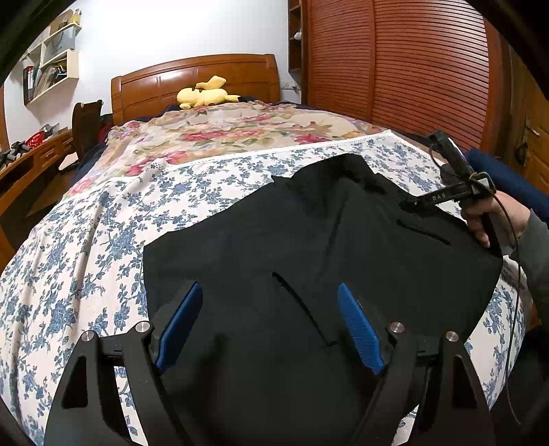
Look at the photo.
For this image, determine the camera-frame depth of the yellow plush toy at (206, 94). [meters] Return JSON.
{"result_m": 1.201}
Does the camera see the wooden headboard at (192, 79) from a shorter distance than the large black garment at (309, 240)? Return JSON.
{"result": false}
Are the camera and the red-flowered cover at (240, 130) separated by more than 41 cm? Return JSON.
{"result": true}
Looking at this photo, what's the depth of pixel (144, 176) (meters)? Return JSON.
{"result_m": 0.418}
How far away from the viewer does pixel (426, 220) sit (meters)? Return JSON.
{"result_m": 0.251}
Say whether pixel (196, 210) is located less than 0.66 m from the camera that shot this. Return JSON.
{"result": true}
